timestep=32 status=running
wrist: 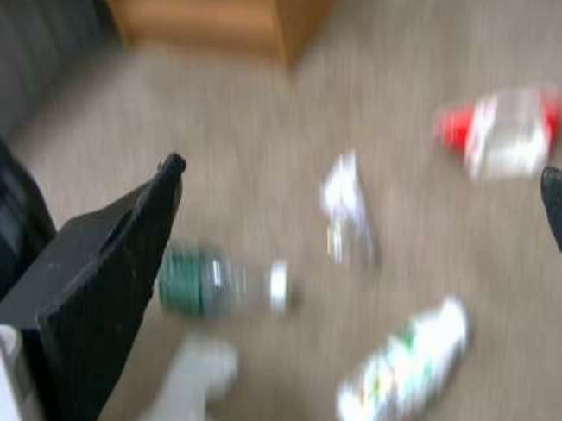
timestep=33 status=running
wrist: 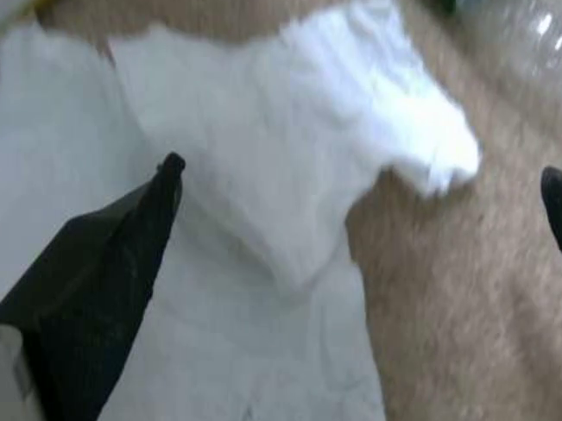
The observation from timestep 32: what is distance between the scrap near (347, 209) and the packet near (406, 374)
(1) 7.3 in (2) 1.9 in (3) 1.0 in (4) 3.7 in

(1)

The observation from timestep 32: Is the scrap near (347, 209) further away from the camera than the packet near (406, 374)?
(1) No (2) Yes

(2)

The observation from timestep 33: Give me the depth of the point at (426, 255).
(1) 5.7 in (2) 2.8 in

(1)

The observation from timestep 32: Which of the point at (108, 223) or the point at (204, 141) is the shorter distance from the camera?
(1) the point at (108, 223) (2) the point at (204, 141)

(1)

